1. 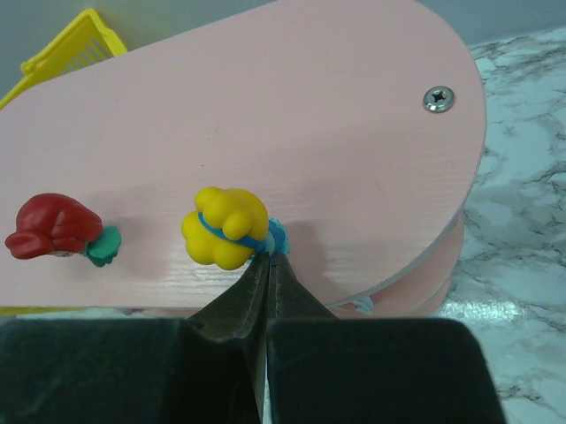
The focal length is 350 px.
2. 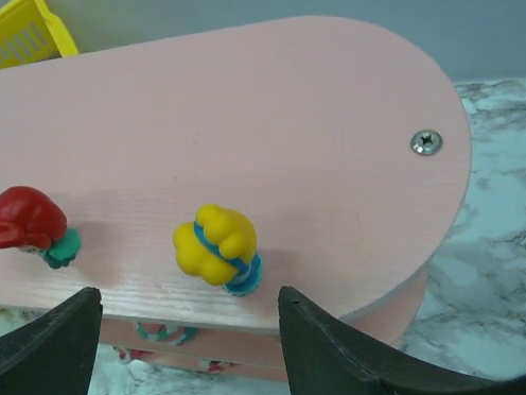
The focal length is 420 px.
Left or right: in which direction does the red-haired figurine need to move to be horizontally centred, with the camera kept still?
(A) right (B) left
(A)
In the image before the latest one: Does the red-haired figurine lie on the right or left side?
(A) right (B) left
(B)
